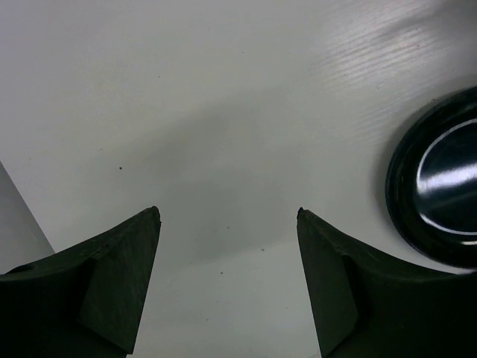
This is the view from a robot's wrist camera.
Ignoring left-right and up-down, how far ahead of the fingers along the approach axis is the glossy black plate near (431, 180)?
6.9 cm
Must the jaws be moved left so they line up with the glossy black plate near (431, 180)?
no
